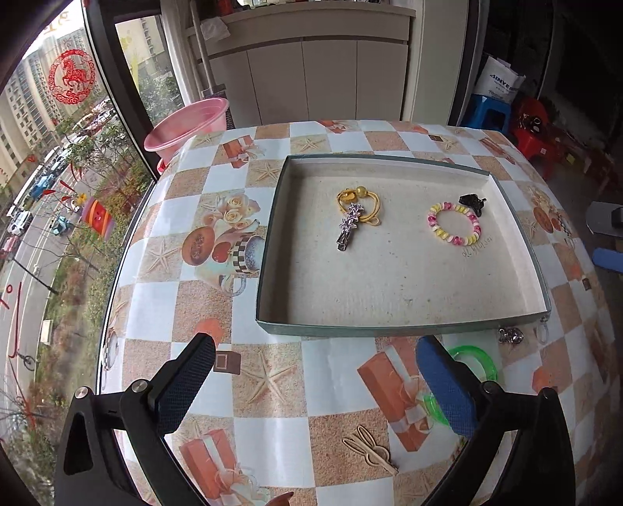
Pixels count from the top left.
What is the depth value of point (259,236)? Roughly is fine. 258 millimeters
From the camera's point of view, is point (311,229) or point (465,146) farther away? point (465,146)
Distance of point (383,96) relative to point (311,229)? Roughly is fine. 1367 millimeters
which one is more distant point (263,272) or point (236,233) point (236,233)
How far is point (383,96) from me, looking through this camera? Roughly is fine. 1127 millimeters
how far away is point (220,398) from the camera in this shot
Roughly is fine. 171 millimeters
